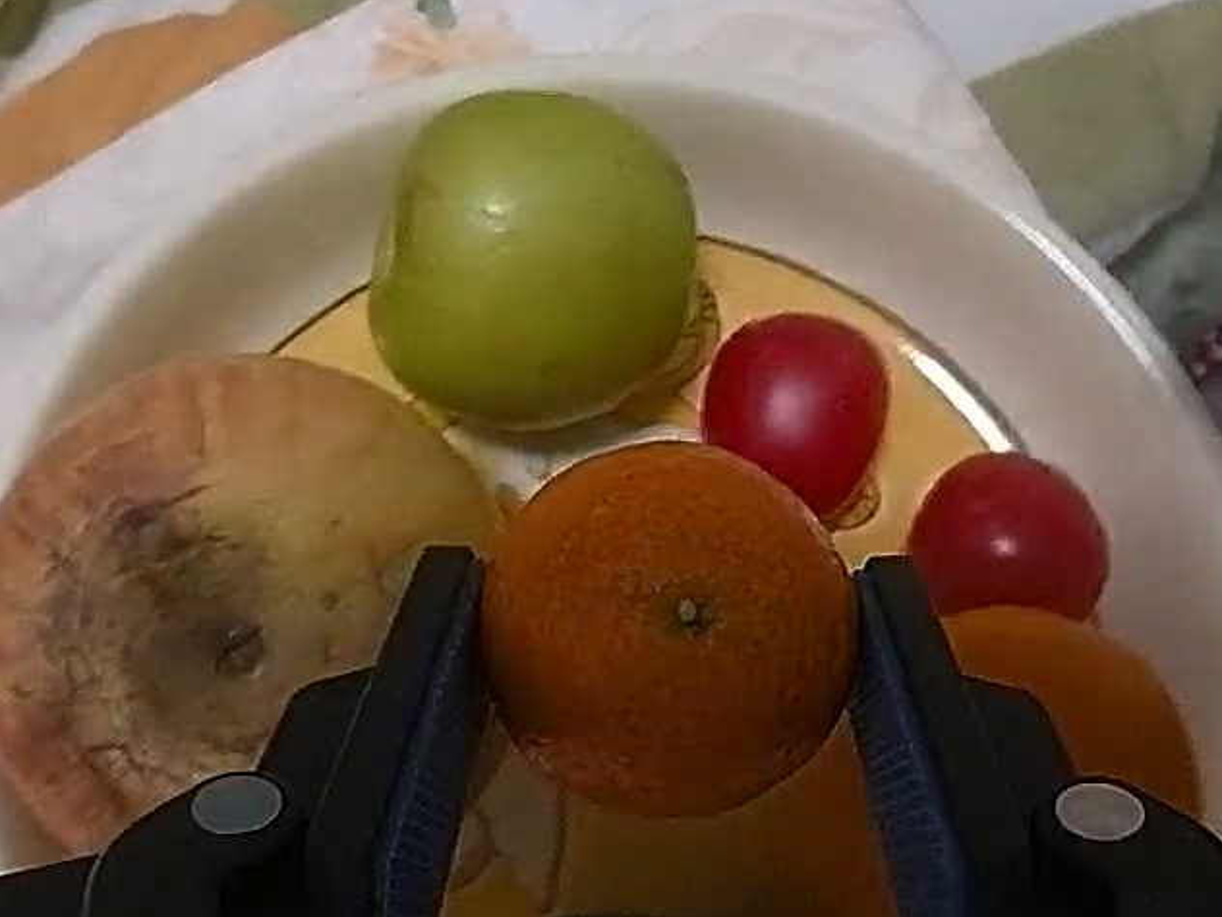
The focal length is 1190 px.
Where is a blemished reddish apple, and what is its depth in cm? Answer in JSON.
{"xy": [190, 569], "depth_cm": 12.2}
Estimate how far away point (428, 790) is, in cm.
8.5
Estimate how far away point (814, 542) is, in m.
0.11
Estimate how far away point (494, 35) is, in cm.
24.9
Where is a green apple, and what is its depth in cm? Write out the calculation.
Location: (532, 260)
Edge pixels: (502, 92), (560, 431)
Size in pixels = √((560 - 502)² + (431 - 92)²) = 344 px
True size ≈ 5.1 cm
Depth = focal length · true size / size in pixels = 1190 · 5.1 / 344 = 17.6 cm
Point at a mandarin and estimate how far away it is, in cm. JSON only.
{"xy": [668, 660], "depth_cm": 9.7}
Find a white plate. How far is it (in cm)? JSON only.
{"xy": [1108, 337], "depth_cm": 19.0}
